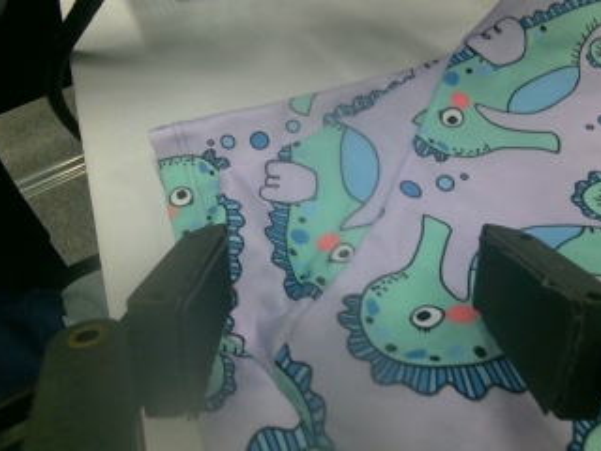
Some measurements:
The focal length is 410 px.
Depth estimate for the cloth at pixel <502, 132>, please.
15.5 cm
From where this photo was taken, how far away is the spot at pixel <534, 93>?
16.0 cm
Straight-line distance, the cloth at pixel <502, 132> to the spot at pixel <442, 119>?
2.3 cm
